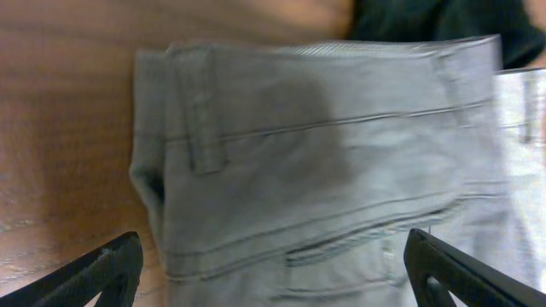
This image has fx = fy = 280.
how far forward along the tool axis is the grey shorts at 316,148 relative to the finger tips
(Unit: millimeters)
Around 66 millimeters to go.

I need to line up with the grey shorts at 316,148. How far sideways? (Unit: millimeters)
Best guess: 24 millimeters to the right.

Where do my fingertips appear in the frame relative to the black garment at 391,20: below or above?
The fingertips appear below the black garment at 391,20 in the frame.

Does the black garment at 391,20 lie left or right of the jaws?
Right for the black garment at 391,20.

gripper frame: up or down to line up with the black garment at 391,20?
It's up in the gripper's frame.

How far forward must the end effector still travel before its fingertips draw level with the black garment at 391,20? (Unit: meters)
0.161 meters ahead.

